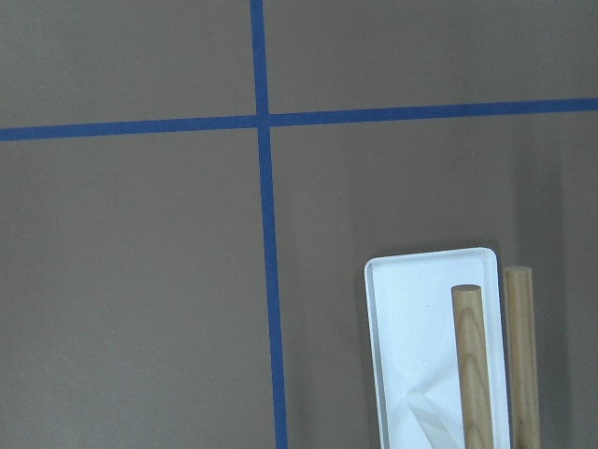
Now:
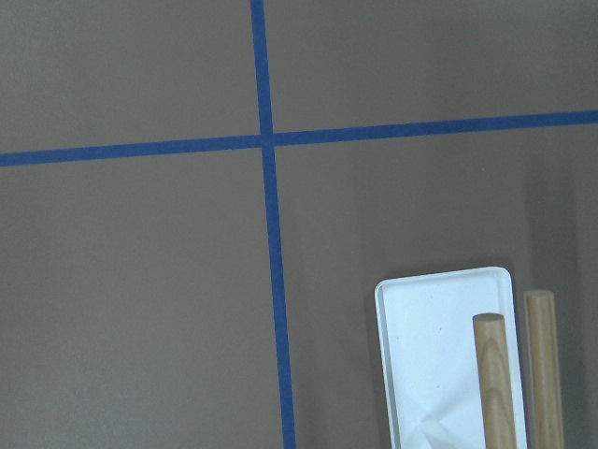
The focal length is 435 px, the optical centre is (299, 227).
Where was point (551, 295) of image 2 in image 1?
[529, 270]
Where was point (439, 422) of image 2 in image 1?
[424, 395]
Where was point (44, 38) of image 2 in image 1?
[48, 17]
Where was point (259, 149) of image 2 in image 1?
[255, 129]
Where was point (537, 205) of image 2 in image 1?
[524, 188]
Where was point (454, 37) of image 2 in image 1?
[448, 22]
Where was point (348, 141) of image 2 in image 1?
[342, 123]
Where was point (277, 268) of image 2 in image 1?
[271, 245]
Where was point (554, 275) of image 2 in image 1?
[539, 257]
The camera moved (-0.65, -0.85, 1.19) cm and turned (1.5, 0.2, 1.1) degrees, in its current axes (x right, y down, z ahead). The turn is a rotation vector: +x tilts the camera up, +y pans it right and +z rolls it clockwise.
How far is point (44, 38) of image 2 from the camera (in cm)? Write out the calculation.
Same point in image 1: (48, 17)
Lens distortion: small
Without the rotation = (48, 17) rotated by (-1.5, -0.2, -1.1) degrees = (45, 35)
Shift in y = 35 - 38 = -3 px, too small to triangulate
Estimated depth ~ 33.6 cm
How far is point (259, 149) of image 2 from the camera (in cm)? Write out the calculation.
Same point in image 1: (255, 129)
Lens distortion: small
Without the rotation = (255, 129) rotated by (-1.5, -0.2, -1.1) degrees = (252, 142)
Shift in x = 252 - 259 = -7 px, too small to triangulate
Estimated depth ~ 34.0 cm
